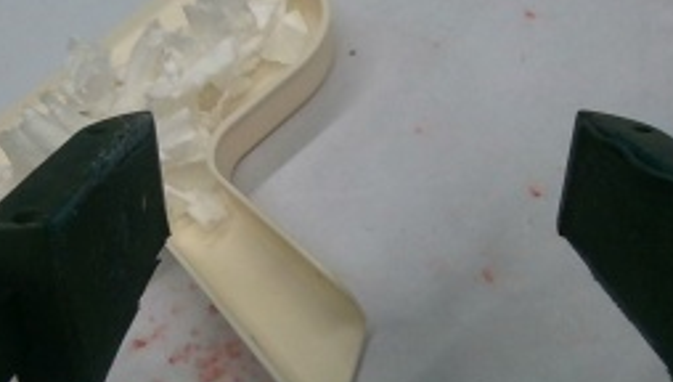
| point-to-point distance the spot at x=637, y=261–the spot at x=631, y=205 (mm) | 9 |
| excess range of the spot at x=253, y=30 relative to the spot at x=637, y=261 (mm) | 116 |
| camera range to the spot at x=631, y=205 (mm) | 89 |
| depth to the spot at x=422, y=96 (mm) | 191 |
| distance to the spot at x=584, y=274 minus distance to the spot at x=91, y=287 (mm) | 70 |
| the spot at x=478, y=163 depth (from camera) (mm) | 174 |
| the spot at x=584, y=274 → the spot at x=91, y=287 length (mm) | 122 |
